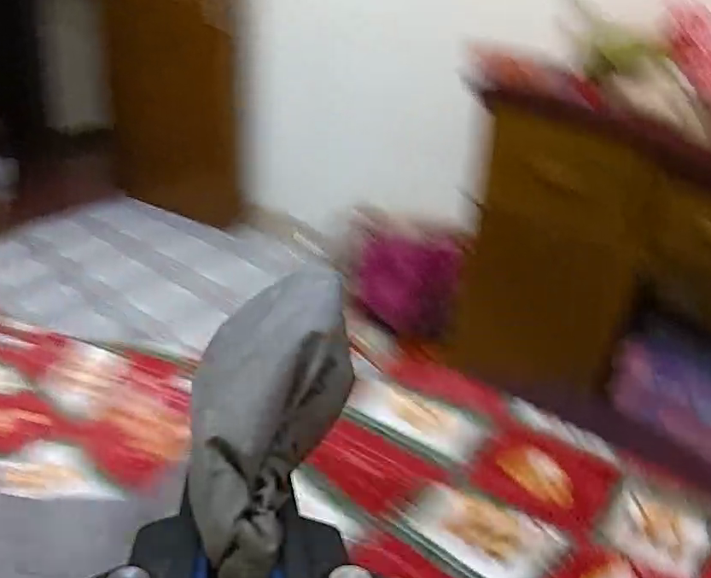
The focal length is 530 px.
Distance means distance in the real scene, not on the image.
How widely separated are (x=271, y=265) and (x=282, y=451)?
1707 millimetres

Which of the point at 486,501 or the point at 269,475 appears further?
the point at 486,501

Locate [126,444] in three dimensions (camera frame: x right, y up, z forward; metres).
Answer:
(-0.153, -0.104, 0.320)

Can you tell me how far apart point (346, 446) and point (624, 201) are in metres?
0.640

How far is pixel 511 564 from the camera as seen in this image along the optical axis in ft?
0.855

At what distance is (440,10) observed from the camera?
1189mm

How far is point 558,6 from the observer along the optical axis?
1001 millimetres

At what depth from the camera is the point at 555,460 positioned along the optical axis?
0.347 m

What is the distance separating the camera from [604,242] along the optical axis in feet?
2.518

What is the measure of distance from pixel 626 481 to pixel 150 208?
7.085 feet

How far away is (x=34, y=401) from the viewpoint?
0.341 meters

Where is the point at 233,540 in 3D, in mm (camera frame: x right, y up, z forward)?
(-20, -43, 82)

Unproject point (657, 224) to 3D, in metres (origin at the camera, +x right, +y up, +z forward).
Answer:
(0.488, 0.116, 0.737)

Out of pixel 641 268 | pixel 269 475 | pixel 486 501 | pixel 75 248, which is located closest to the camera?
pixel 269 475

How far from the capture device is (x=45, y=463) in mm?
289

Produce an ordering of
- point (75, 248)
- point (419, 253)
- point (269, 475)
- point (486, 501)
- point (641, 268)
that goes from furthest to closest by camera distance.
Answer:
point (75, 248) > point (419, 253) > point (641, 268) > point (486, 501) > point (269, 475)

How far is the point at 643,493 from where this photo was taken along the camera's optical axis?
0.328 meters

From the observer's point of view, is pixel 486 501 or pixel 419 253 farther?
pixel 419 253

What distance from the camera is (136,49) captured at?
6.046ft

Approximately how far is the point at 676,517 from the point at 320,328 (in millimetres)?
354

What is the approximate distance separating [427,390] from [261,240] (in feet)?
5.121

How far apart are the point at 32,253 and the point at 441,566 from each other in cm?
190.9

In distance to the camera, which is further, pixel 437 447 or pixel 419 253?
pixel 419 253
